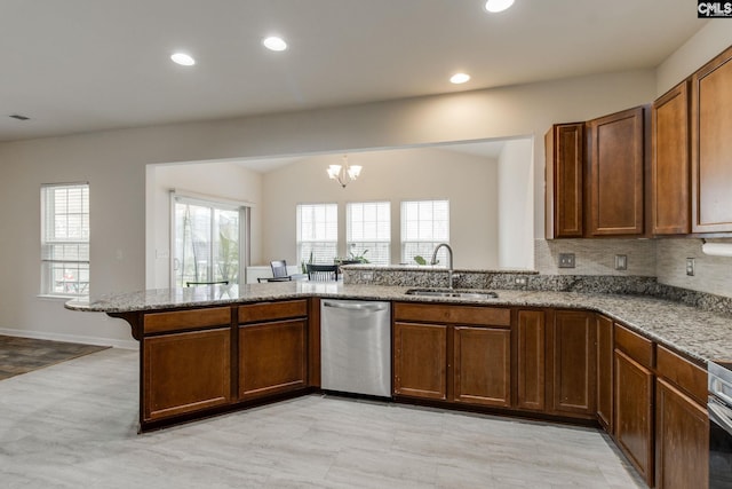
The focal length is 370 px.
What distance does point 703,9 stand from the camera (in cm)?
217

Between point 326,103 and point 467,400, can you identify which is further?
point 326,103

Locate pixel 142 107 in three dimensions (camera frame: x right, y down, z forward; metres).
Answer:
(-2.25, -1.38, 3.76)

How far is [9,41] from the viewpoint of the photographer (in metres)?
2.53

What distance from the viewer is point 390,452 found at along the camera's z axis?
89.8 inches

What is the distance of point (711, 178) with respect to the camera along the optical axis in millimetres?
1835

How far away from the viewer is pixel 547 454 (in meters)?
2.25

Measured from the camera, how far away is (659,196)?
2.31m

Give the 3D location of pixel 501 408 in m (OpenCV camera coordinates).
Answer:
(0.97, 1.18, 2.69)

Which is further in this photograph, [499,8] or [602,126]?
[602,126]

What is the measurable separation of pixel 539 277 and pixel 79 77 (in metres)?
4.18

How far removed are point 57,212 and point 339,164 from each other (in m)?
4.53

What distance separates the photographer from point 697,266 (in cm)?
243

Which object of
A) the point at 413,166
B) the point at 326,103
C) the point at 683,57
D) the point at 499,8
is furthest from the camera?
the point at 413,166

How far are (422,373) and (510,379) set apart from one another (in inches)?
24.7

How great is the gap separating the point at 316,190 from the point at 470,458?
620cm

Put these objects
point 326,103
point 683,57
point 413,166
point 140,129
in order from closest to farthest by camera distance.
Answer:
point 683,57, point 326,103, point 140,129, point 413,166

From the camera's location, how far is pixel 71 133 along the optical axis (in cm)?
470

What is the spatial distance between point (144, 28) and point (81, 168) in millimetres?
3240

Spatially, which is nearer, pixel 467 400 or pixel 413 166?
pixel 467 400

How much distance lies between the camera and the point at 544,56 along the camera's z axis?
108 inches

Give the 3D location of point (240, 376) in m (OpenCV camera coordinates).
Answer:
(-0.94, 0.99, 2.82)

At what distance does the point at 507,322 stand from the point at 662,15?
83.0 inches
